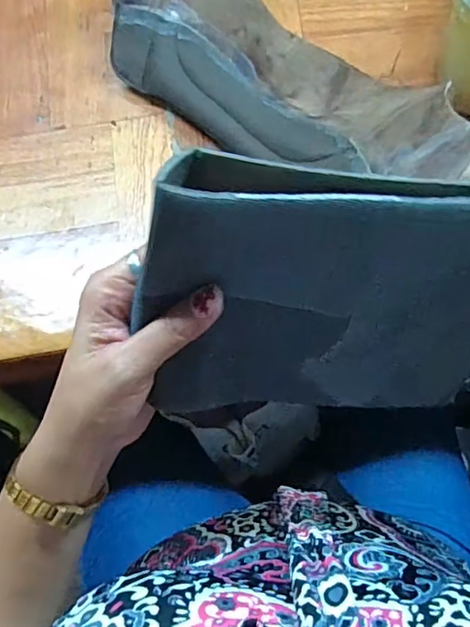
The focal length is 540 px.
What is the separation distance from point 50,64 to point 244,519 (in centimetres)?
44.0

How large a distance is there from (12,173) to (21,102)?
7.5cm

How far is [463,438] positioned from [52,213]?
0.718 meters

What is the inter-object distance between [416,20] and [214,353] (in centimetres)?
40.4

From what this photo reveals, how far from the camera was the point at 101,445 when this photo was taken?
293 millimetres

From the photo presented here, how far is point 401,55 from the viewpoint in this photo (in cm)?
48.4

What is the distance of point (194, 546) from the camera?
37.6 cm

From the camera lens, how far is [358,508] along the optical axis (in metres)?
0.404

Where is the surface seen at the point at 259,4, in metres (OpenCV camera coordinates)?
(0.023, -0.282, 0.498)

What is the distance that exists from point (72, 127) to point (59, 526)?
341mm

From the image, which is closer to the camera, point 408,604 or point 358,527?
point 408,604

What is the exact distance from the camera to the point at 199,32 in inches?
18.39

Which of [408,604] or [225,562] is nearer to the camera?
[408,604]

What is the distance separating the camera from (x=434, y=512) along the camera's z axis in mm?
541

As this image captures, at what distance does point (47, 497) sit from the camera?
0.303 meters

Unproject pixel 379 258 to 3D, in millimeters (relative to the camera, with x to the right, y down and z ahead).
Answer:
(65, -24, 239)

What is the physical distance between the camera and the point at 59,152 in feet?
1.563

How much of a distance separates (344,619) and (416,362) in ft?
0.431

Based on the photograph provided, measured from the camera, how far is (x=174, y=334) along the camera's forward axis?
0.256 meters

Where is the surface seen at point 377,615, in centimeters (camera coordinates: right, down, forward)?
(6.8, 14.3, 24.7)

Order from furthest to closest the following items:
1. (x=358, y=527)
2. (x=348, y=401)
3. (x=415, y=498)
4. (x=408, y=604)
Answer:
(x=415, y=498) → (x=358, y=527) → (x=348, y=401) → (x=408, y=604)

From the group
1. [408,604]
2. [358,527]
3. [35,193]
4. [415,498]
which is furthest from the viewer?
[415,498]

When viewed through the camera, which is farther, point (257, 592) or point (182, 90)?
point (182, 90)
